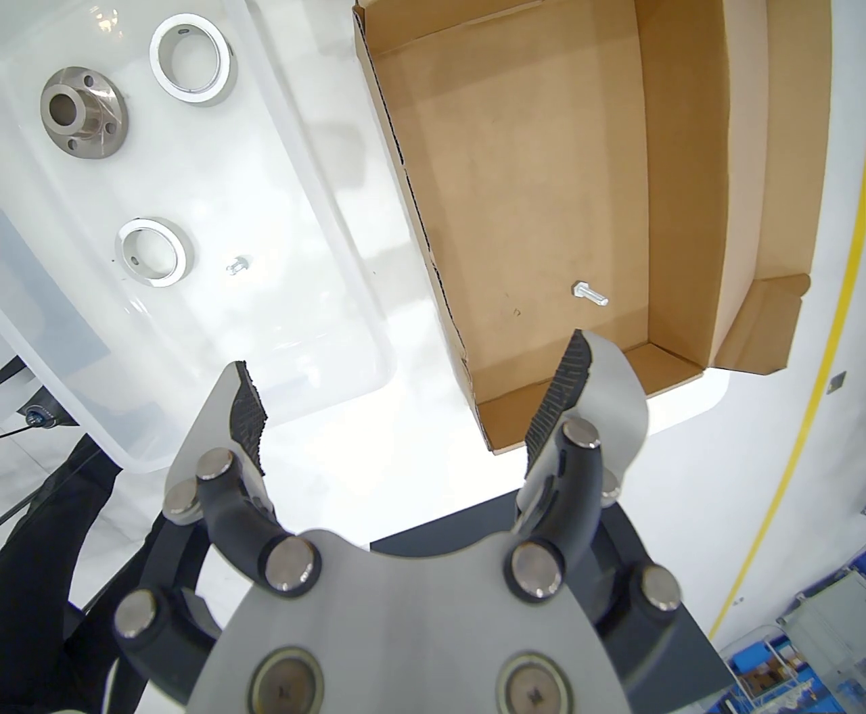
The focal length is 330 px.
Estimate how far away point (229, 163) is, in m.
0.221
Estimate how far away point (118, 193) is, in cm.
21.9
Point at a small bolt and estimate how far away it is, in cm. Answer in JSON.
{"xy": [238, 265], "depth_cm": 25.3}
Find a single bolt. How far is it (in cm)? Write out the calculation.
Location: (590, 294)
Edge pixels: (571, 286), (608, 300)
Size in pixels = sqrt((608 - 571)^2 + (300 - 286)^2) = 40 px
Actual size ≈ 3.7 cm
Distance from the camera = focal length * actual size / size in pixels = 330 * 3.7 / 40 = 30.5 cm
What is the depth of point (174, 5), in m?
0.175
